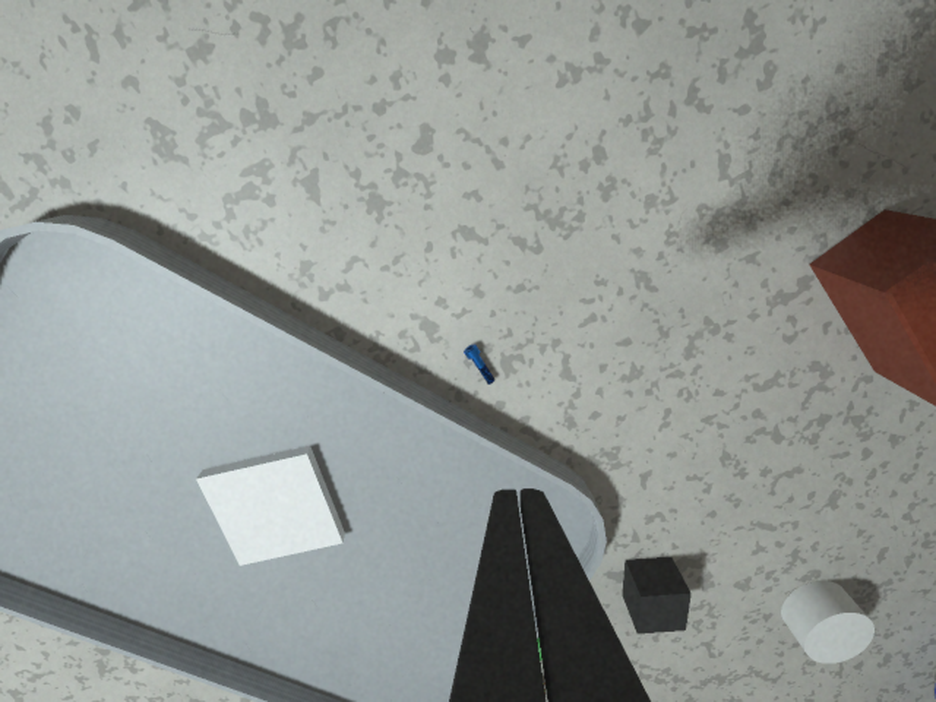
So is the bolt closer to the fingertips, or the block at (x=655, y=595)?
The bolt
Along the approach axis only, how far from the fingertips to the block at (x=888, y=296)? Roughly is fine.
8 centimetres
The distance from the gripper fingertips to the tray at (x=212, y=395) is what? Roughly is fine.
17 centimetres
Estimate the left/right move needed to align the gripper with the block at (x=888, y=296). Roughly is fine.
13 centimetres to the right
Which way in the onboard image, up or down, gets the tool pointing at the cap?
Down
So if I just push forward from here, do I pass within 4 centimetres of the point at (x=638, y=451)? Reply YES or NO.
NO
